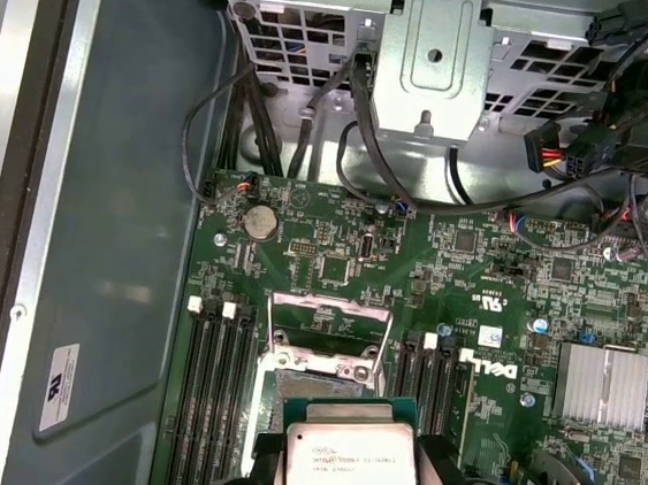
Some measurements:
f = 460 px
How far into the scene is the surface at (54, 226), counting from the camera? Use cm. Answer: 13.3 cm
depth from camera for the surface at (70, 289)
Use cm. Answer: 15.8 cm
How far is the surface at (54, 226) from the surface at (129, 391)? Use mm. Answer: 124 mm
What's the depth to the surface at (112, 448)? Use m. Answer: 0.217 m
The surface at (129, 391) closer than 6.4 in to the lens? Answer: no
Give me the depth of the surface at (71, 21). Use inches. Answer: 5.4 in
